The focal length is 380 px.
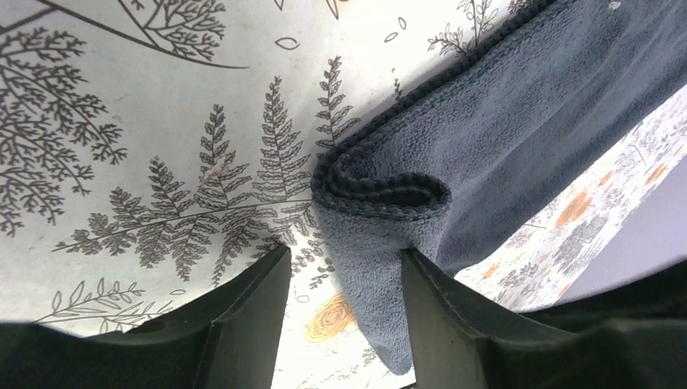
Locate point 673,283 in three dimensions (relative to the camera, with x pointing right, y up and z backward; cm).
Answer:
(15.8, -4.3, -17.8)

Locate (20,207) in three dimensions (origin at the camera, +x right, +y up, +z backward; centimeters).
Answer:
(-7.2, -0.3, -8.6)

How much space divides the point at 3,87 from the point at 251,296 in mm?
65

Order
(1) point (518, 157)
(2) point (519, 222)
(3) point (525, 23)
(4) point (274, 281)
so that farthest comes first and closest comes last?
(2) point (519, 222) > (1) point (518, 157) > (3) point (525, 23) > (4) point (274, 281)

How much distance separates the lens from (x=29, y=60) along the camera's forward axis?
0.241 feet

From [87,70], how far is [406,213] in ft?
0.339

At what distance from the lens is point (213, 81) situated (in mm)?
96

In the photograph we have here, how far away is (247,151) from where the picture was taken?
113 mm

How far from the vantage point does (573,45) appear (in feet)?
0.577

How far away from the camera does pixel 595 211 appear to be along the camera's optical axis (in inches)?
17.76

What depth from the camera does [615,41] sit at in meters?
0.197

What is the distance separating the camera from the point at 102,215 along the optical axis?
9.9cm

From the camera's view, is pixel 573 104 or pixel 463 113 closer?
pixel 463 113

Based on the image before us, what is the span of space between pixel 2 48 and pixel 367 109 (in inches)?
3.69

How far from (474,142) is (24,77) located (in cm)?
15.5

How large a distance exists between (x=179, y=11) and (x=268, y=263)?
7.3cm

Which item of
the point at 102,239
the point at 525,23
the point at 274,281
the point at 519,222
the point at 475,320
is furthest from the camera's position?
the point at 519,222

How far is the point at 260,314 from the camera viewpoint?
0.102 m

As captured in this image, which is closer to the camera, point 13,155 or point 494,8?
point 13,155

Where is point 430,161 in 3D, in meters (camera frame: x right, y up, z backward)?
(0.036, 0.014, -0.160)

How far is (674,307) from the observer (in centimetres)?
17.2

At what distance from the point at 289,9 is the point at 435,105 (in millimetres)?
68

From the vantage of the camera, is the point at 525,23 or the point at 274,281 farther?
the point at 525,23
